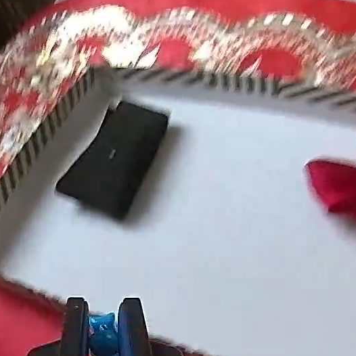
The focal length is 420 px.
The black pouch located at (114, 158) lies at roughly 316 mm from the camera.
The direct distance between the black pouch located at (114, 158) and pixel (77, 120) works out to 91 mm.
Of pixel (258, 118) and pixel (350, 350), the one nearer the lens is pixel (350, 350).
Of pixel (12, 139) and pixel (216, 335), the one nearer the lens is pixel (216, 335).
